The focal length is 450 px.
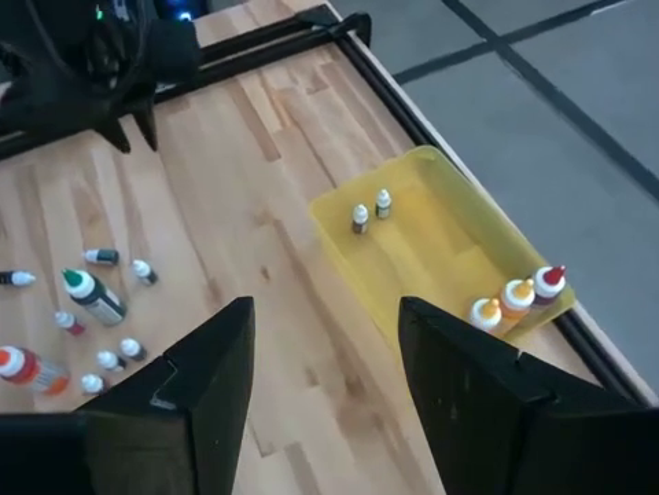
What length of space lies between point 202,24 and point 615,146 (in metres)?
1.624

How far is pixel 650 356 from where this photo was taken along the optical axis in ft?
4.479

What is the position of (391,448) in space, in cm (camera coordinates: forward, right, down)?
(46.9, 6.3, 20.8)

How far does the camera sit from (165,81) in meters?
0.378

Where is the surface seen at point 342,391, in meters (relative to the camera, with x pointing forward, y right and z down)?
(0.497, 0.013, 0.158)

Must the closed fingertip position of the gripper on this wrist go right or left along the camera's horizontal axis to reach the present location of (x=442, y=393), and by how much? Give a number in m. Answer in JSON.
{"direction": "right", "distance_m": 0.021}

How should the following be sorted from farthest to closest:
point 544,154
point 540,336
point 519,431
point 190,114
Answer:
point 544,154
point 190,114
point 540,336
point 519,431

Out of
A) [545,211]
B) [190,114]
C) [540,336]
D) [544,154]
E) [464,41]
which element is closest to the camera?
[540,336]

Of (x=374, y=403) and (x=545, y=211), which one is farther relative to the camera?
(x=545, y=211)

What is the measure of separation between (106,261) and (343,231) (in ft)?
1.033

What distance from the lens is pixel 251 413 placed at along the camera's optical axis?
1.591 ft

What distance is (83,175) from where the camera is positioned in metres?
0.650

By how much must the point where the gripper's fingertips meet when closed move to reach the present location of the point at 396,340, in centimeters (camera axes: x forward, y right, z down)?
(41.3, 7.3, 8.9)

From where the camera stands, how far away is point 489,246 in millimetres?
575

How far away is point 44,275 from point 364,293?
422 mm

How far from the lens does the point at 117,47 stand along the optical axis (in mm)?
323

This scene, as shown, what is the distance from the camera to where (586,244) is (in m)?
1.555

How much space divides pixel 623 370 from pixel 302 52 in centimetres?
65.1

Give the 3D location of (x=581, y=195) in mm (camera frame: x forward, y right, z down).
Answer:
(1655, 891, -184)

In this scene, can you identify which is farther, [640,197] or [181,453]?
[640,197]

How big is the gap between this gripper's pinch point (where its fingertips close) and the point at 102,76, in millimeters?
317

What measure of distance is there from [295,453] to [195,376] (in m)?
0.444

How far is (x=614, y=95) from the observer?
189.7 centimetres

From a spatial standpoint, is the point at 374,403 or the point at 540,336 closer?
the point at 374,403

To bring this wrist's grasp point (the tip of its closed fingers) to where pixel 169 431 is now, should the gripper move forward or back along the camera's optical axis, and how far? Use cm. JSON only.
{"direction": "back", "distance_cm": 5.9}

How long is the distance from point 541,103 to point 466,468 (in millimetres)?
2082

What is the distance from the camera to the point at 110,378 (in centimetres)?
50.2
